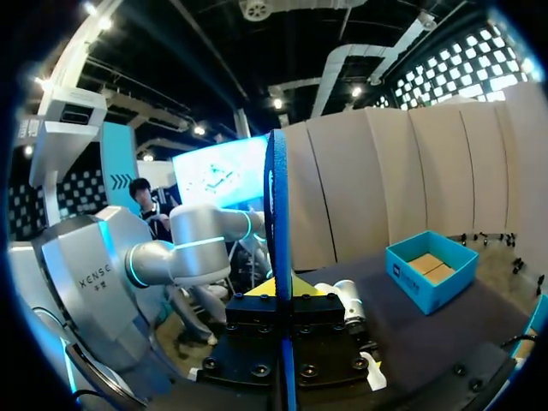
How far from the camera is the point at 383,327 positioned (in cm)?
46.8

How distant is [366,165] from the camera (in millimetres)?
1734

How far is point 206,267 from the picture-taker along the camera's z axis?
33.7 cm

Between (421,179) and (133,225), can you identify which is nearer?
(133,225)

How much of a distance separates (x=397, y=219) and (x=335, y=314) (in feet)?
7.05

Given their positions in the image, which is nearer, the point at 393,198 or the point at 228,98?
the point at 393,198

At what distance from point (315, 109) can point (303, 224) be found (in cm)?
508.2

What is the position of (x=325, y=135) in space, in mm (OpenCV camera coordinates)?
(424, -804, 1791)

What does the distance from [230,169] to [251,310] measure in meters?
1.82

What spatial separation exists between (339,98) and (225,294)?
21.858 feet

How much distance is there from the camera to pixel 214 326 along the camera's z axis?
1598 mm

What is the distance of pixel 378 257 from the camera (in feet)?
3.05

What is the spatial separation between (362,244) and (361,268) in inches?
46.76

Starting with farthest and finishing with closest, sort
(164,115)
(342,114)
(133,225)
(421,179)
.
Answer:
1. (164,115)
2. (421,179)
3. (342,114)
4. (133,225)

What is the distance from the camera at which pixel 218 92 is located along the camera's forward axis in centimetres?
365.6

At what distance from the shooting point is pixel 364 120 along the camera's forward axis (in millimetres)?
1618

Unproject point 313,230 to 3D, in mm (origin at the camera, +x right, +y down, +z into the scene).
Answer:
(325, 240, 2113)

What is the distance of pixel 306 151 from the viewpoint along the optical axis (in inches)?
74.97

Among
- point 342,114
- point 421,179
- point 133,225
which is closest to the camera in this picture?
point 133,225

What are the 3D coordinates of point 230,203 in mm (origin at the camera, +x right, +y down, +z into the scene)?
(-576, -74, 1810)

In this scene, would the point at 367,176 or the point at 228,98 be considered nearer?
the point at 367,176

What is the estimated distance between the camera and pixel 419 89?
307.2cm

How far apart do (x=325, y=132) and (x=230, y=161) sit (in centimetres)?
104.9
